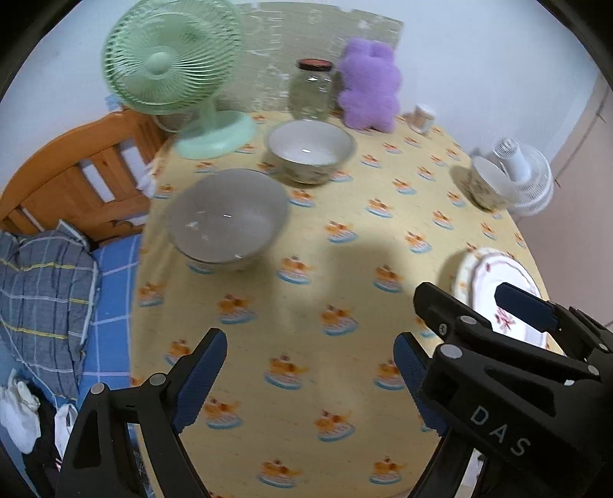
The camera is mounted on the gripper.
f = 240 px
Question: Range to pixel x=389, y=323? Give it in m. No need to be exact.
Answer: 0.26 m

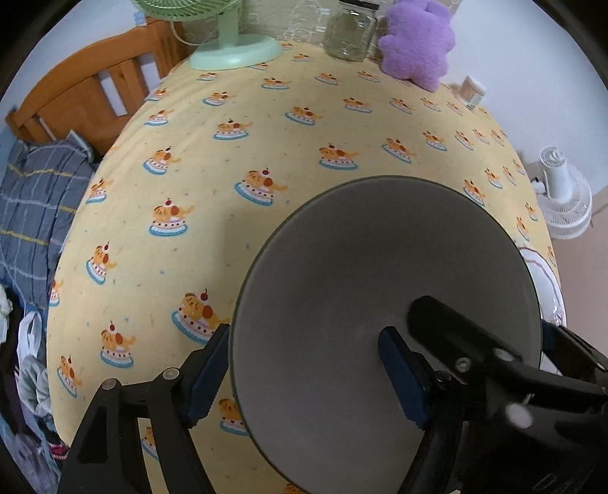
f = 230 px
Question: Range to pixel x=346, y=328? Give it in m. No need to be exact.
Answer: 0.11 m

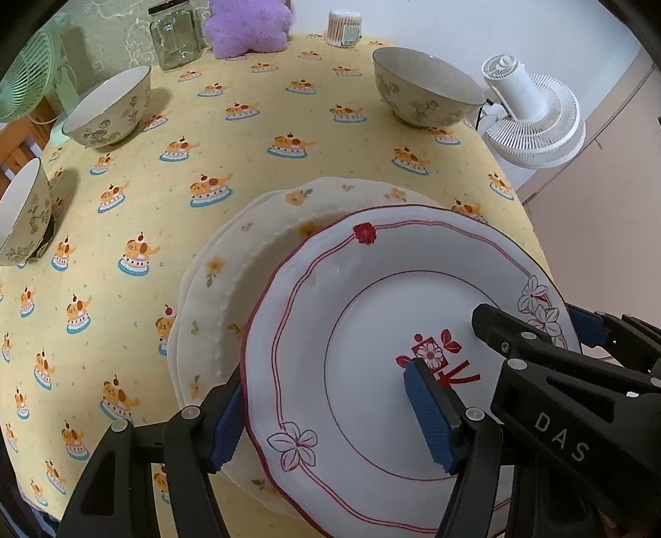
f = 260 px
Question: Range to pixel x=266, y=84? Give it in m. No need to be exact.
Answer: 0.27 m

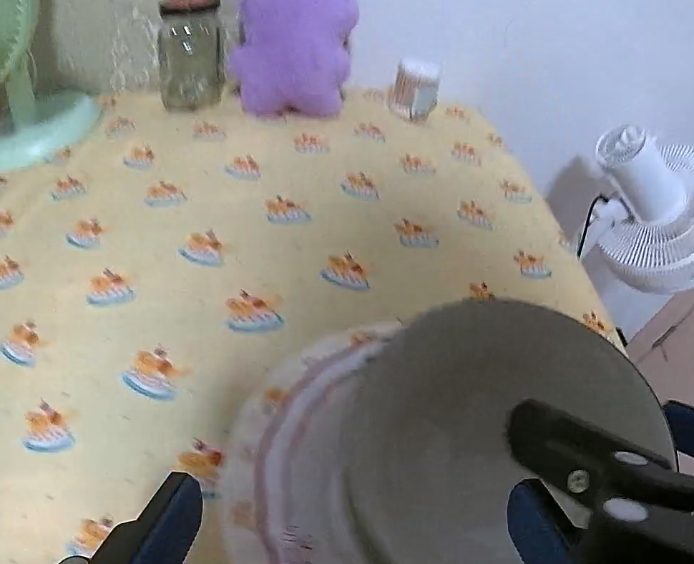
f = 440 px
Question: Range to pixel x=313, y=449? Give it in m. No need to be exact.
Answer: 0.20 m

